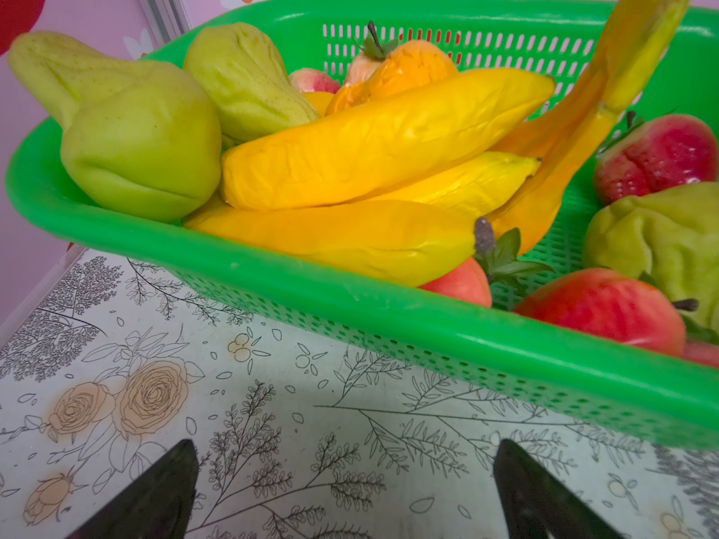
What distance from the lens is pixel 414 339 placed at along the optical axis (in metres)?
0.08

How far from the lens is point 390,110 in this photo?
128mm

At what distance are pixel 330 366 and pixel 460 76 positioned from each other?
0.475ft

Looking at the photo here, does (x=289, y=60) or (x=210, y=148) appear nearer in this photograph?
(x=210, y=148)

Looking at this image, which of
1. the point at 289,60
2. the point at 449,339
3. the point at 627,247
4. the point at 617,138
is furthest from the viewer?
the point at 289,60

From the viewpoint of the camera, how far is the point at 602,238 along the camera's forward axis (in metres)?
0.17

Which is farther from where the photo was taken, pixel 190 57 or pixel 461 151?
pixel 190 57

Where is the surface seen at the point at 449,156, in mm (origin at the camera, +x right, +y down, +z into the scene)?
(39, -46, 136)

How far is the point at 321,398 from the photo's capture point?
160mm

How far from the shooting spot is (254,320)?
7.43 inches

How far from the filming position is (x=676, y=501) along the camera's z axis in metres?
0.13

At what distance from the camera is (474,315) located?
0.249 feet

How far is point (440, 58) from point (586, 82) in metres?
0.07

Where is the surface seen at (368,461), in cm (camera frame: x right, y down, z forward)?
(0.4, 8.7, 14.2)

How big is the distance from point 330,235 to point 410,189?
0.05 metres

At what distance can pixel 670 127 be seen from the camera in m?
0.20

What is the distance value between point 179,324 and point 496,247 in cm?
19.1

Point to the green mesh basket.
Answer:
[349,298]
